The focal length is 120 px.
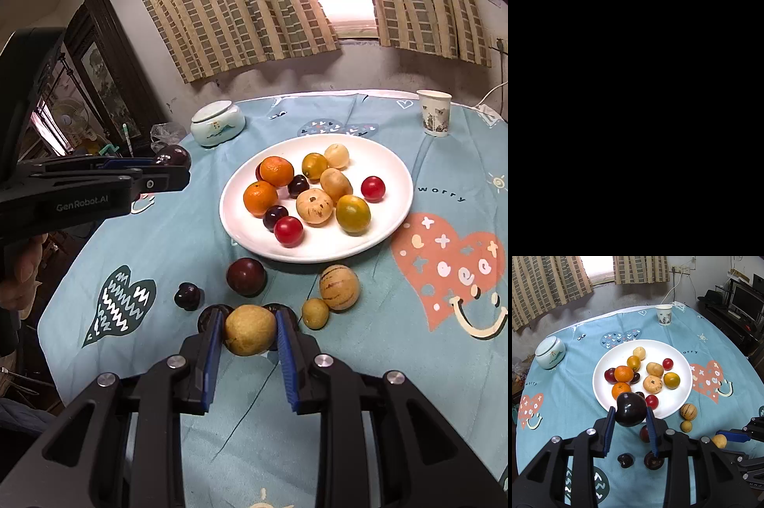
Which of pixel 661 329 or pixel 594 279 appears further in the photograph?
pixel 594 279

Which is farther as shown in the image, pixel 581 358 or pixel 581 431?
pixel 581 358

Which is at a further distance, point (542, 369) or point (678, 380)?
point (542, 369)

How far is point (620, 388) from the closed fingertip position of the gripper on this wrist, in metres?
0.131

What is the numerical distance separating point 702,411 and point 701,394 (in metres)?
0.047

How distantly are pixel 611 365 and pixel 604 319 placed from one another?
0.342 meters

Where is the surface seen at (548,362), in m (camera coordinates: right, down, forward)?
(-0.323, -0.070, 0.340)

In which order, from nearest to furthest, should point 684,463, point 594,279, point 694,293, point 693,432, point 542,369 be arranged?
point 684,463
point 693,432
point 542,369
point 594,279
point 694,293

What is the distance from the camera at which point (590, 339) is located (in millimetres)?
440

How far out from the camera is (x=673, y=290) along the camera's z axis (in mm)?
872

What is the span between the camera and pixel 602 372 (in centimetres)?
31.7

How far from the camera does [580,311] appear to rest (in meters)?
0.843

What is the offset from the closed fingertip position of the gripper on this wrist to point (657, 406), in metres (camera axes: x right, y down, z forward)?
(0.055, 0.025, 0.139)

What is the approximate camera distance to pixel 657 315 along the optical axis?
19.59 inches

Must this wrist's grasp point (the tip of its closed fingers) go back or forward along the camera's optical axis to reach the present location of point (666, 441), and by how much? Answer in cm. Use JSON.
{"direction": "back", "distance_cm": 5.6}

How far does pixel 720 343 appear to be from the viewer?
370mm

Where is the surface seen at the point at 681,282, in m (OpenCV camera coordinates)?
(0.458, -0.971, 0.816)

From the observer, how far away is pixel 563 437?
0.233 meters

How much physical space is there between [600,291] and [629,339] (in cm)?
74.9

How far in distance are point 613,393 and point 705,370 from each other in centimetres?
27.1

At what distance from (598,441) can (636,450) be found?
0.602ft

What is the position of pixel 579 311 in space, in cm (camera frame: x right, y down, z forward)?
(-52.1, -63.8, 84.0)

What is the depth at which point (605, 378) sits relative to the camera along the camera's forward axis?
295mm

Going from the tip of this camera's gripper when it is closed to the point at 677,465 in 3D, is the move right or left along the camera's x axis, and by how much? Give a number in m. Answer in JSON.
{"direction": "right", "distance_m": 0.031}

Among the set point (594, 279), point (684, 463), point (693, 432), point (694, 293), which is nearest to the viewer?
point (684, 463)

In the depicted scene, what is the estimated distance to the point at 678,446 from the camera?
6.5cm

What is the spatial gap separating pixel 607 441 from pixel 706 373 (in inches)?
13.19
